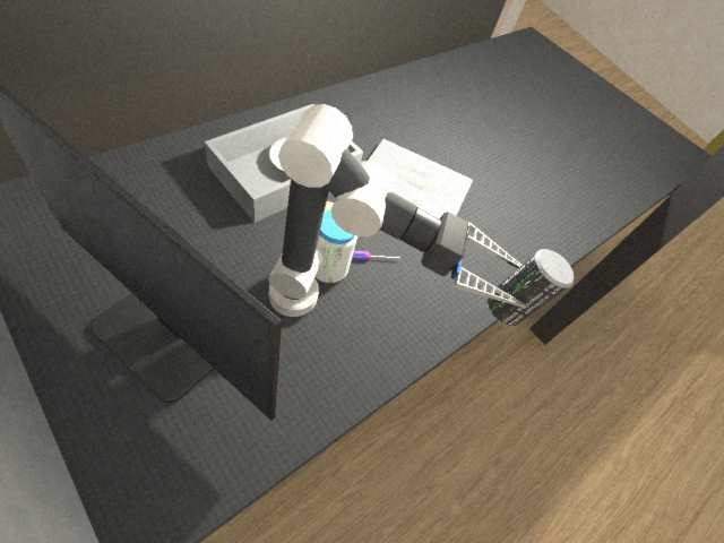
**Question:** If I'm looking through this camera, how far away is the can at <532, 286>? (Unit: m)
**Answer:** 0.642

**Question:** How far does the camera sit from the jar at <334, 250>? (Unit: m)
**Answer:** 0.853

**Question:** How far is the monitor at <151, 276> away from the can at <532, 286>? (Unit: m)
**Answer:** 0.533

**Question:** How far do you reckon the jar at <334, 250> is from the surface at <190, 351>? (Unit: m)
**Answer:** 0.314

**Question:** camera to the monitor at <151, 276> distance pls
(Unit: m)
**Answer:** 0.629

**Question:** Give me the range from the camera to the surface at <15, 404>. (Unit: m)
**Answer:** 0.610

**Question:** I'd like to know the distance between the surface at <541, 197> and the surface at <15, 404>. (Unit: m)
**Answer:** 1.189

